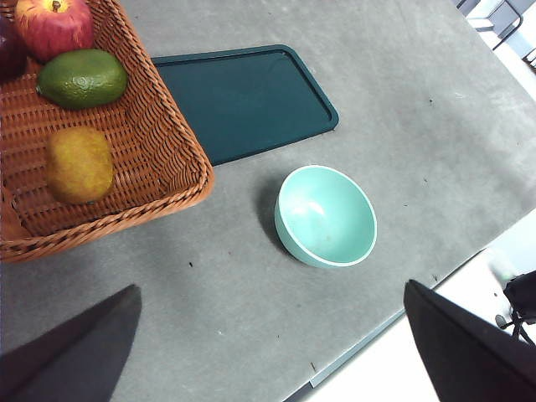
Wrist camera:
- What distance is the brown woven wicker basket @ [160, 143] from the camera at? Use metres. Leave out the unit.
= 0.390
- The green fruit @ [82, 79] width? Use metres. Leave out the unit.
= 0.056
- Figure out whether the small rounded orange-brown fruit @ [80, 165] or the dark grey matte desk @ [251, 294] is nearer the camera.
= small rounded orange-brown fruit
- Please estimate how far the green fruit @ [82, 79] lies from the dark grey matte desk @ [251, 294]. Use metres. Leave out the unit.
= 0.266
